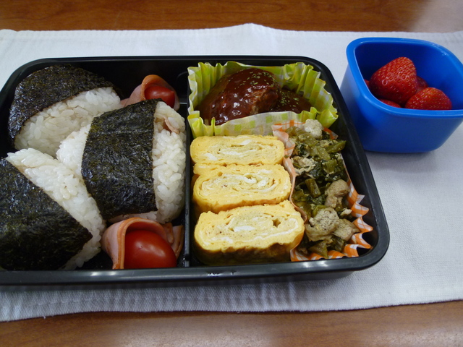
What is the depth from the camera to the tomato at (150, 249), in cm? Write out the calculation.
Edges: (124, 257), (176, 257)
Physical size parallel to the image plane ≈ 2.8 cm
Size in pixels = 176 − 124 = 52 px
Focal length ≈ 320 px
Distance from the camera = focal length × physical size / size in pixels = 320 × 2.8 / 52 = 17.2 cm
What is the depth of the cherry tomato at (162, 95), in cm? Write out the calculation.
Edges: (144, 90), (175, 100)
Physical size parallel to the image plane ≈ 2.3 cm
Size in pixels = √((175 − 144)² + (100 − 90)²) = 33 px
Distance from the camera = focal length × physical size / size in pixels = 320 × 2.3 / 33 = 22.3 cm
